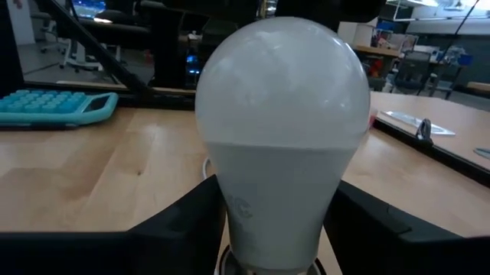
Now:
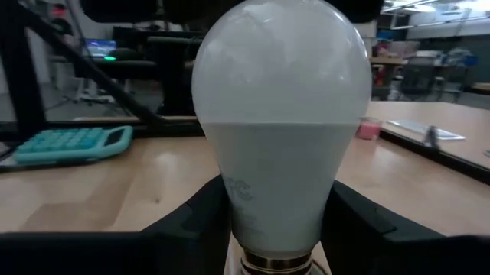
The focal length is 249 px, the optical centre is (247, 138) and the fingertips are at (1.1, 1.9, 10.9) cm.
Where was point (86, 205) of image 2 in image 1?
[61, 173]
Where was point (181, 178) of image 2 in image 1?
[167, 151]
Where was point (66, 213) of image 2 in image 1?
[38, 179]
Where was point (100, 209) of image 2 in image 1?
[76, 178]
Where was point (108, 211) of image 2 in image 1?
[84, 180]
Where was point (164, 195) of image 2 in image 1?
[147, 167]
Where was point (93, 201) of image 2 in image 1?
[68, 168]
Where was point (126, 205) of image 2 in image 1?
[105, 175]
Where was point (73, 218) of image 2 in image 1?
[45, 184]
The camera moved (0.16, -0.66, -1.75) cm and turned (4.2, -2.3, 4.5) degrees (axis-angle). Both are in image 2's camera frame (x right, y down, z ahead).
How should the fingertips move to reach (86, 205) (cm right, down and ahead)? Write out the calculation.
Match in image 1: (61, 173)
Lens distortion: small
Corrected for the turn = (61, 173) rotated by (-4.2, 2.3, -4.5) degrees = (77, 205)
Disparity in x = 77 - 86 = -9 px, too small to triangulate
Depth by eye ~ 27.8 cm
Right of the camera ~ -18.1 cm
Down from the camera ~ 7.6 cm
From the fingertips = (right, down, depth) - fingertips = (-18.1, 7.6, 27.8) - (1.1, 1.9, 10.9) = (-19.2, 5.7, 16.9) cm
Between the fingers? no
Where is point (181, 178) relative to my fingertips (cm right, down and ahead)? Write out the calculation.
Match in image 1: (167, 151)
Lens distortion: small
Corrected for the turn = (167, 151) rotated by (-4.2, 2.3, -4.5) degrees = (179, 175)
Disparity in y = 175 - 178 = -3 px, too small to triangulate
Depth by eye ~ 34.8 cm
Right of the camera = (x - centre x) * depth / focal length = (181 - 247) * 34.8 / 249 = -9.2 cm
Down from the camera = (y - centre y) * depth / focal length = (178 - 138) * 34.8 / 249 = 5.6 cm
From the fingertips = (right, down, depth) - fingertips = (-9.2, 5.6, 34.8) - (1.1, 1.9, 10.9) = (-10.3, 3.7, 23.9) cm
Between the fingers? no
